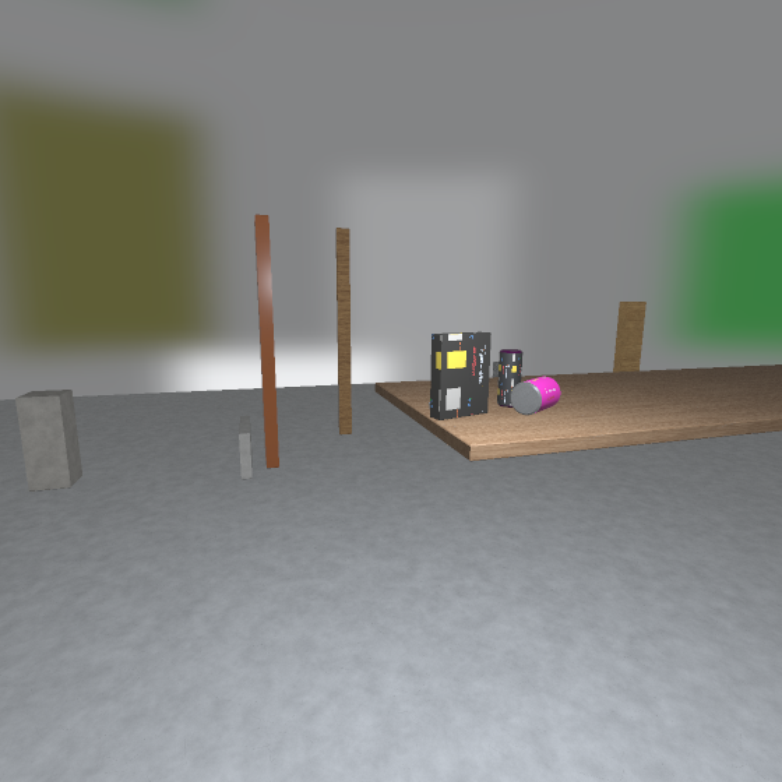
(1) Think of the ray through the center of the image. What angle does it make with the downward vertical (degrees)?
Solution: 79
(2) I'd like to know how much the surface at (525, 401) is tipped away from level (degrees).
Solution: 90
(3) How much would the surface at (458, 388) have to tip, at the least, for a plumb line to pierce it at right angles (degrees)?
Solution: 90
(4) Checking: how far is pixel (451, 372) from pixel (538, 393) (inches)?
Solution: 8
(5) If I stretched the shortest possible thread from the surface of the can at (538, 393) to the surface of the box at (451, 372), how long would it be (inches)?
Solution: 2
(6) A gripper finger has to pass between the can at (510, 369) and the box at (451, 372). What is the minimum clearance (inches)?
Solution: 3
